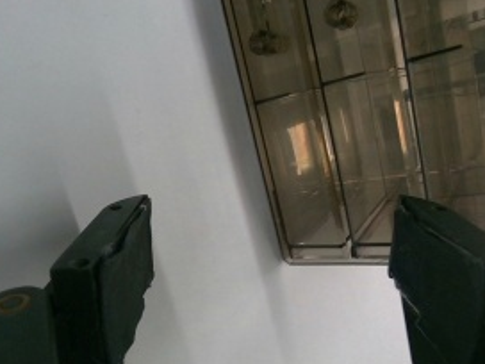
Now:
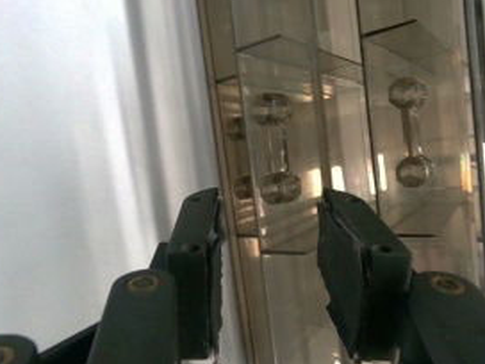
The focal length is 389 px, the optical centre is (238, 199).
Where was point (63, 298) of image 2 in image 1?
[102, 143]
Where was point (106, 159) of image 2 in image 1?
[122, 6]
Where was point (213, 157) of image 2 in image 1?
[222, 24]
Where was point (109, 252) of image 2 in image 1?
[139, 104]
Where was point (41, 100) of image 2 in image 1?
out of view
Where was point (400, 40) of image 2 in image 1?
out of view
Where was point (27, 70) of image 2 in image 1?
out of view
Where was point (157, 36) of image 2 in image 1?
out of view
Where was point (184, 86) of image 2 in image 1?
out of view
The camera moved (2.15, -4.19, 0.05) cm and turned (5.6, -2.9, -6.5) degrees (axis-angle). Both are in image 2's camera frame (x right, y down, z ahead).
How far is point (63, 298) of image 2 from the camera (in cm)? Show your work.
In image 1: (102, 143)
Lens distortion: small
Without the rotation = (102, 143) rotated by (-5.6, 2.9, 6.5) degrees = (130, 168)
Shift in y = 168 - 298 = -130 px
Pixels from centre = 168 - 199 = -31 px
Depth = (focal length · move down - pixels from centre · move ahead) / shift = (389 · (-4.19) - (-31) · 0.05) / (-130) = (-1629.91 - (-1.55)) / (-130) = -1628.36 / (-130) = 12.5 cm
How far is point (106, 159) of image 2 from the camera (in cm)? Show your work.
In image 1: (122, 6)
Lens distortion: small
Without the rotation = (122, 6) rotated by (-5.6, 2.9, 6.5) degrees = (167, 43)
Shift in y = 43 - 159 = -116 px
Pixels from centre = 43 - 199 = -156 px
Depth = (focal length · move down - pixels from centre · move ahead) / shift = (389 · (-4.19) - (-156) · 0.05) / (-116) = (-1629.91 - (-7.8)) / (-116) = -1622.11 / (-116) = 14.0 cm
